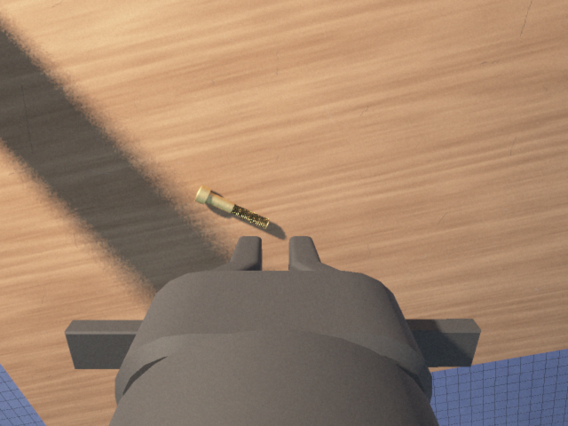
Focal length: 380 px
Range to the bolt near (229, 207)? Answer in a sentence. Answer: The distance between the lens and the bolt near (229, 207) is 262 millimeters.
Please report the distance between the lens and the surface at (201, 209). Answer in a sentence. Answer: The estimated depth of the surface at (201, 209) from the camera is 273 millimeters.
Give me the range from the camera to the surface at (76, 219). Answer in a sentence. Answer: From the viewpoint of this photo, the surface at (76, 219) is 275 millimeters away.
